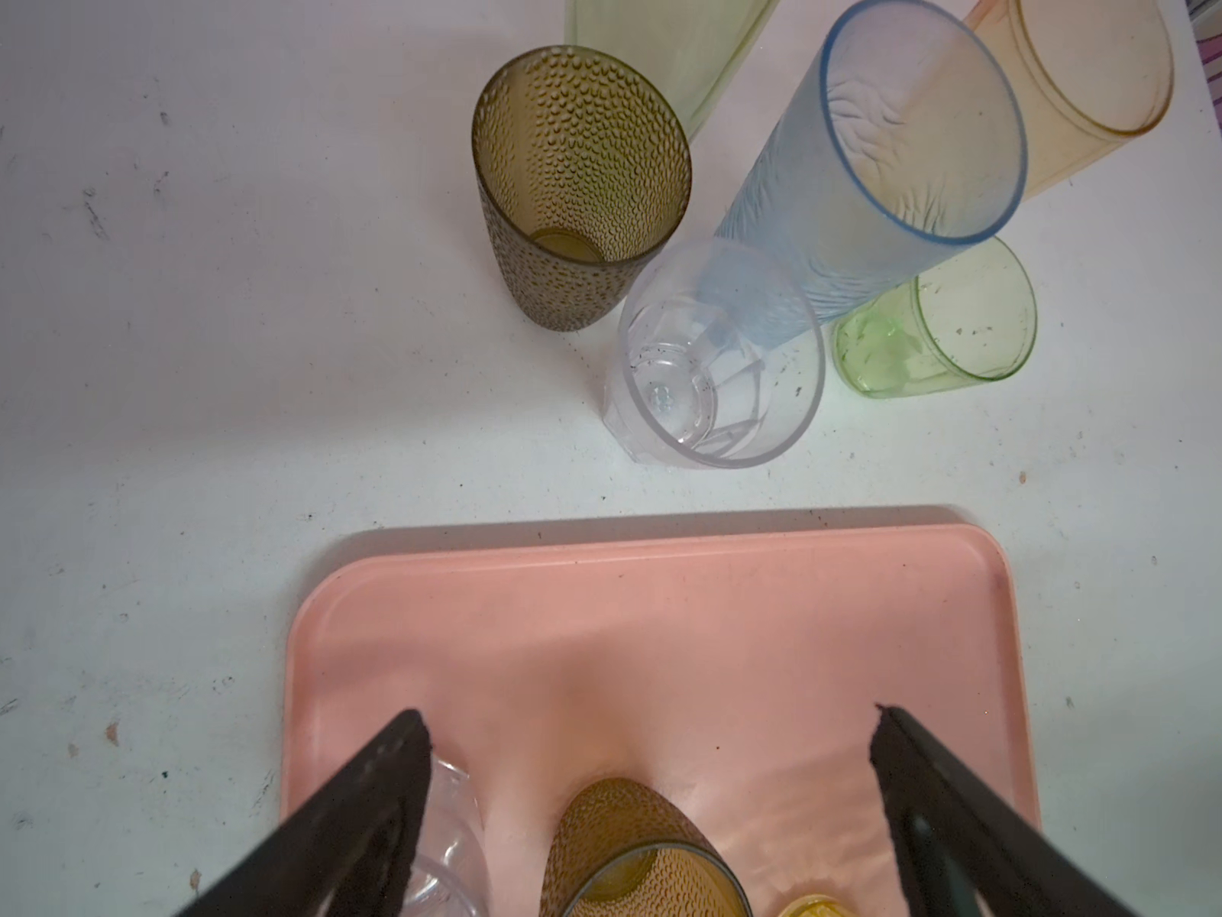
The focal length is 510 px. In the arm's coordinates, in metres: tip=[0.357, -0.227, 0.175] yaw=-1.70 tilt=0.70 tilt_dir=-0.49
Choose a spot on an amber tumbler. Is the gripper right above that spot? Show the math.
Amber tumbler: at (609, 832)
Going straight down, the gripper lands at: (550, 628)
Error right in the image ≈ 0.016 m
Error up in the image ≈ -0.058 m
Image right, in the arm's axes = (cos(yaw), sin(yaw)) = (cos(-1.70), sin(-1.70)) = (-0.129, -0.992)
Image up, in the arm's axes = (-sin(yaw), cos(yaw)) = (0.992, -0.129)
Move = error right × image right + error up × image up = 0.016 × (-0.129, -0.992) + (-0.058) × (0.992, -0.129) = (-0.060, -0.008) m
New position = tip + move = (0.357, -0.227) + (-0.060, -0.008) = (0.297, -0.235) m
Length of the move = √((-0.060)² + (-0.008)²) = 0.061 m
Lined up (within 0.02 m)? 0.061 ≥ 0.02, so no
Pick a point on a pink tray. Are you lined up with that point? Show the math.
Pink tray: at (695, 666)
Going straight down, the gripper lands at: (550, 628)
Error right in the image ≈ 0.073 m
Error up in the image ≈ -0.020 m
Image right, in the arm's axes = (cos(yaw), sin(yaw)) = (cos(-1.70), sin(-1.70)) = (-0.129, -0.992)
Image up, in the arm's axes = (-sin(yaw), cos(yaw)) = (0.992, -0.129)
Move = error right × image right + error up × image up = 0.073 × (-0.129, -0.992) + (-0.020) × (0.992, -0.129) = (-0.029, -0.070) m
New position = tip + move = (0.357, -0.227) + (-0.029, -0.070) = (0.328, -0.297) m
Length of the move = √((-0.029)² + (-0.070)²) = 0.076 m
Lined up (within 0.02 m)? 0.076 ≥ 0.02, so no
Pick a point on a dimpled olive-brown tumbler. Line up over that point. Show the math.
Dimpled olive-brown tumbler: at (583, 170)
Going straight down, the gripper lands at: (550, 628)
Error right in the image ≈ 0.003 m
Error up in the image ≈ 0.193 m
Image right, in the arm's axes = (cos(yaw), sin(yaw)) = (cos(-1.70), sin(-1.70)) = (-0.129, -0.992)
Image up, in the arm's axes = (-sin(yaw), cos(yaw)) = (0.992, -0.129)
Move = error right × image right + error up × image up = 0.003 × (-0.129, -0.992) + 0.193 × (0.992, -0.129) = (0.191, -0.028) m
New position = tip + move = (0.357, -0.227) + (0.191, -0.028) = (0.548, -0.255) m
Length of the move = √(0.191² + (-0.028)²) = 0.193 m
Lined up before the move (within 0.02 m)? 0.193 ≥ 0.02, so no
